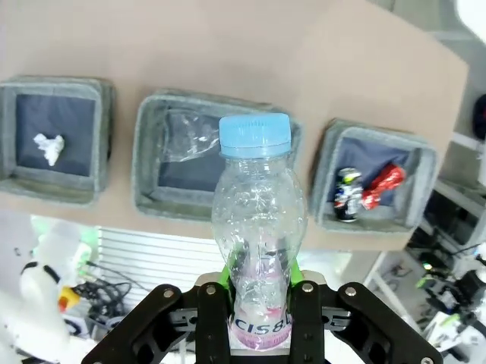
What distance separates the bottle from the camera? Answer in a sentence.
The distance between the lens and the bottle is 104 mm.
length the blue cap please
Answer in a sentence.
Measured end to end, the blue cap is approximately 28 mm.
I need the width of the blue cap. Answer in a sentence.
From the image, the width of the blue cap is estimated at 17 mm.
